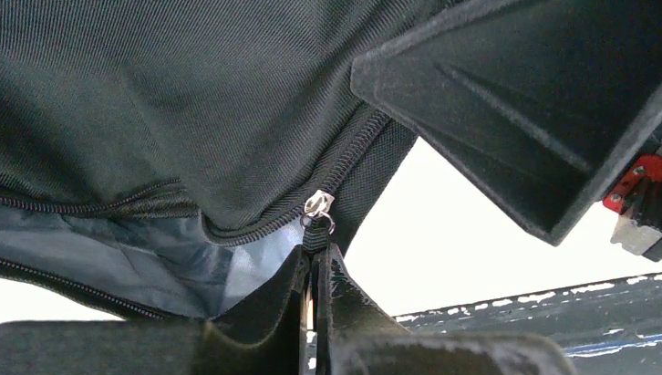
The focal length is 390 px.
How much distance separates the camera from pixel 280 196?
0.613ft

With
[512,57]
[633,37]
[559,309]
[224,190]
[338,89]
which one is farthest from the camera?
[559,309]

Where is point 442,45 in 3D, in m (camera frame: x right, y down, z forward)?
(0.030, -0.038, 0.103)

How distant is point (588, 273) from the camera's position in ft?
0.885

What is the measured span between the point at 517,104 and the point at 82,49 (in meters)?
0.178

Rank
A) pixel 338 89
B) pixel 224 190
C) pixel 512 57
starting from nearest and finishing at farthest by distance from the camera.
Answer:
pixel 512 57, pixel 338 89, pixel 224 190

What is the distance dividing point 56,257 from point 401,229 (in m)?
0.191

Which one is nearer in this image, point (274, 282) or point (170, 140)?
point (274, 282)

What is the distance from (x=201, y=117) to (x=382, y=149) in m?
0.088

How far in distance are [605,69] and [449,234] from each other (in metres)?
0.192

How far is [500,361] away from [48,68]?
0.699ft

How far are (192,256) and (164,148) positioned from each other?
0.192 feet

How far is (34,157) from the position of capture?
7.59 inches

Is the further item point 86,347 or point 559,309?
point 559,309

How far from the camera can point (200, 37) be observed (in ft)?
0.558

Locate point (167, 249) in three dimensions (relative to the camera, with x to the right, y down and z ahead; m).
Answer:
(-0.086, 0.033, 0.207)

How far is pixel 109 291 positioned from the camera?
0.187 meters

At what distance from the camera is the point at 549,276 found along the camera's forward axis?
27.3cm

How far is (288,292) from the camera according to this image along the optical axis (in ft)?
0.314

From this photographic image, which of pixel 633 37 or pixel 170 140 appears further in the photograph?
pixel 170 140

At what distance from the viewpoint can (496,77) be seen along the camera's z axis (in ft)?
0.319

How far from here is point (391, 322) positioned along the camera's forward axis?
3.06 inches

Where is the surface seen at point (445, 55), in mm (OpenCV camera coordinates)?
(31, -35, 104)
